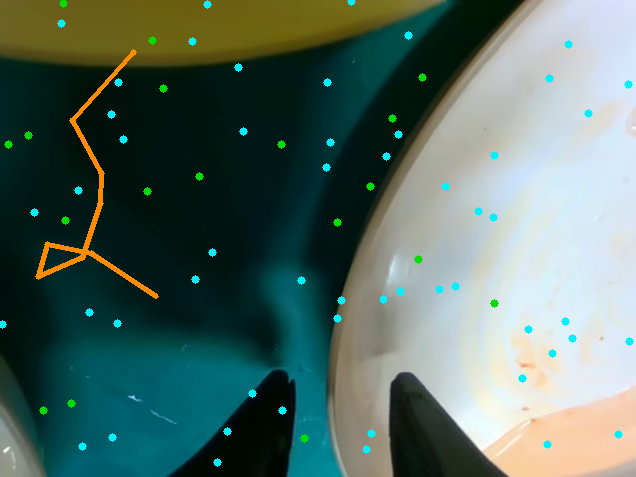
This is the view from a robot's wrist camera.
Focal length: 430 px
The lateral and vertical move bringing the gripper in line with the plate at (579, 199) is 0.052 metres right and 0.039 metres up.
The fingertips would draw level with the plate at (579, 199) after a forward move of 0.017 metres.
